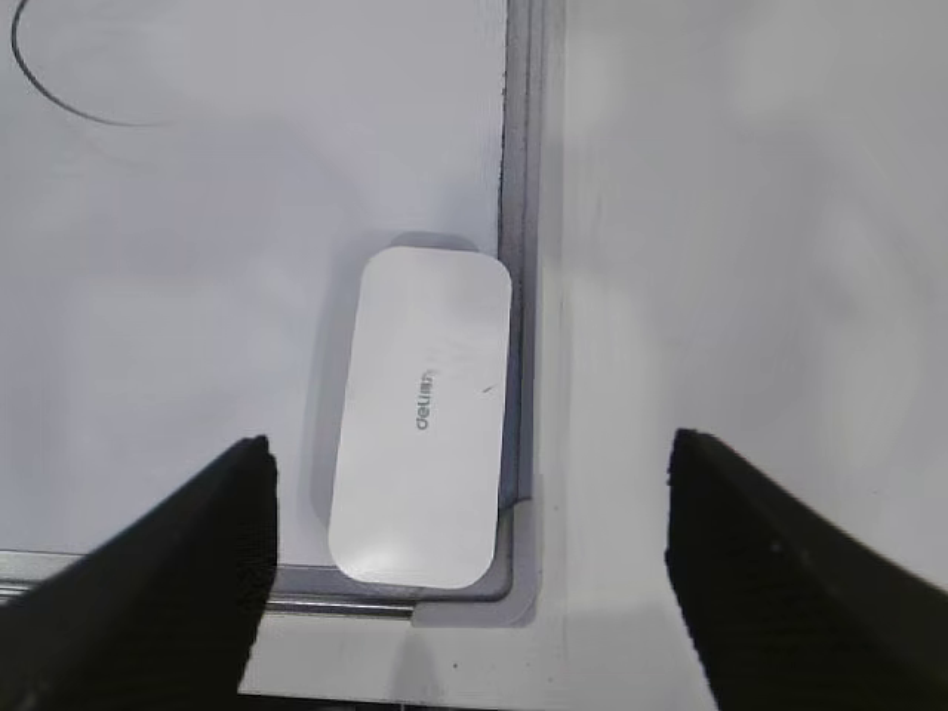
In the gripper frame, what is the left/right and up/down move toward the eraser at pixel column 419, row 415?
left: 0.017 metres and down: 0.072 metres
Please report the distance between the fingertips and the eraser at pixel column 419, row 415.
0.157 metres
